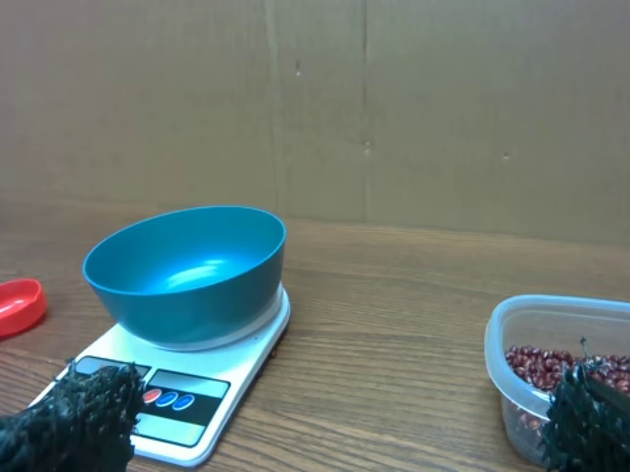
Mirror this picture across its horizontal midline: is the red button at column 152, row 393 now left or right of centre?
Left.
Nudging the red button at column 152, row 393 sideways with fingers on its right side in the camera's view: away from the gripper or toward the gripper?
Away from the gripper.
